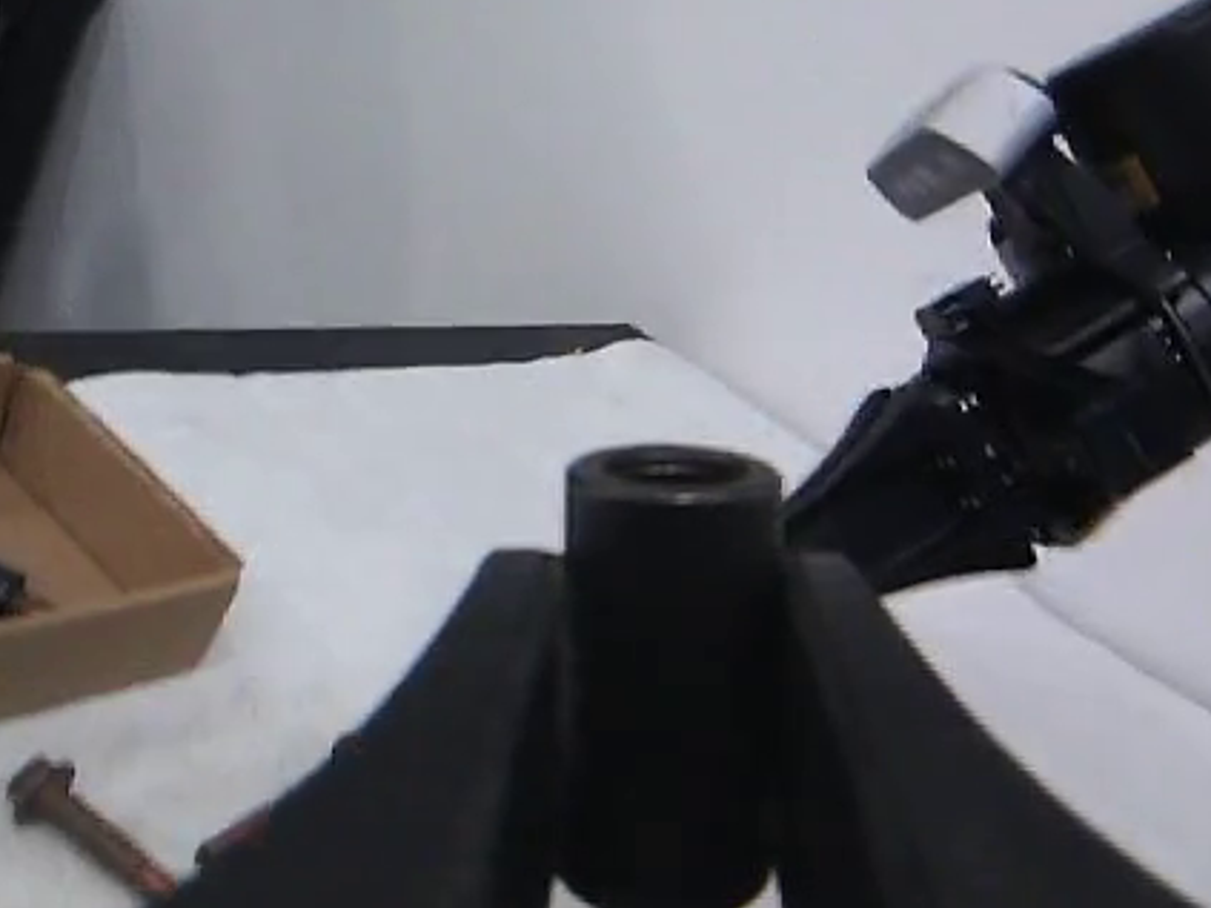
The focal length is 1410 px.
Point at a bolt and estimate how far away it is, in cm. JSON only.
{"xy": [41, 791], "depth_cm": 39.5}
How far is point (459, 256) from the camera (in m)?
1.11
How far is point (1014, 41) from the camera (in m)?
0.79
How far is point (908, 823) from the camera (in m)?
0.08
